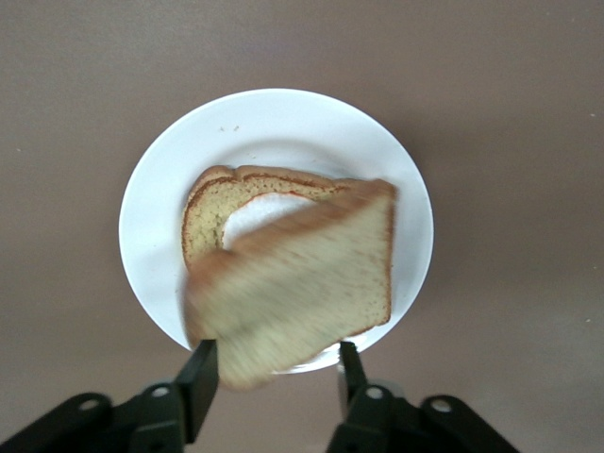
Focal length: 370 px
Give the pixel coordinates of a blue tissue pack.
Can't see any blue tissue pack
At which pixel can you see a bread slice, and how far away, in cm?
(213, 203), 25 cm
